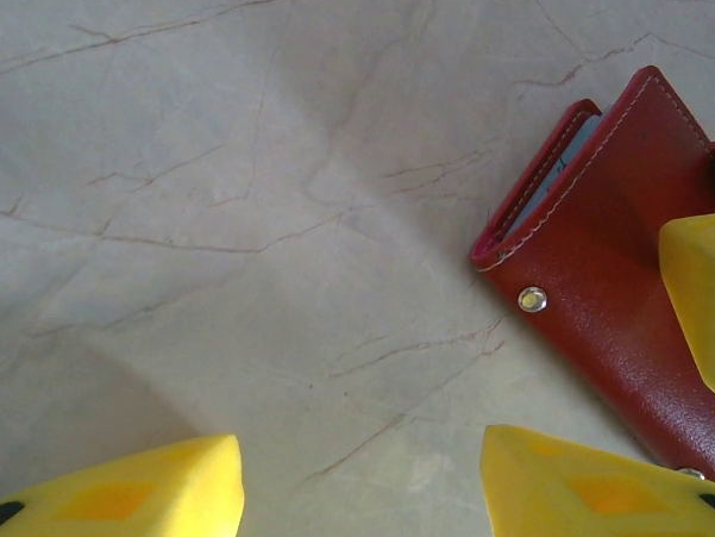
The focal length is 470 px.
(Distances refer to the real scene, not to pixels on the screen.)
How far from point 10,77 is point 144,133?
0.080ft

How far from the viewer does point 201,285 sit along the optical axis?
95 mm

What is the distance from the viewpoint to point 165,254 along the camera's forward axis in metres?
0.093

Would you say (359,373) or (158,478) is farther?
(359,373)

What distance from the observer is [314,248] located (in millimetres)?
106

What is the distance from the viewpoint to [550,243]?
114 mm

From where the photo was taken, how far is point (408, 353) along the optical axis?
112 millimetres

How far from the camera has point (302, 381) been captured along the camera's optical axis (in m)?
0.101

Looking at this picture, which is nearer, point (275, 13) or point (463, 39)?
point (275, 13)

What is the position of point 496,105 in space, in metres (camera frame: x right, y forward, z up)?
(0.039, 0.132, 0.046)

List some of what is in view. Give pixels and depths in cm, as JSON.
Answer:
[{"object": "holder", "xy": [613, 261], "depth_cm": 12.0}]

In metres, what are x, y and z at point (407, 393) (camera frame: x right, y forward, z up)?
(0.012, 0.111, -0.030)

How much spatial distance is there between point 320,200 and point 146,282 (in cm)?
4.1

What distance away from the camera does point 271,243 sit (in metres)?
0.102

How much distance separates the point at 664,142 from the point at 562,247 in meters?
0.048

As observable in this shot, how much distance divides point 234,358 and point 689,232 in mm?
105

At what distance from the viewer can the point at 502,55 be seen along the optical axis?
5.31 inches

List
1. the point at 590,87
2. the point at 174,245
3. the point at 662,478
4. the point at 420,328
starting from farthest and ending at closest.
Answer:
1. the point at 590,87
2. the point at 420,328
3. the point at 174,245
4. the point at 662,478
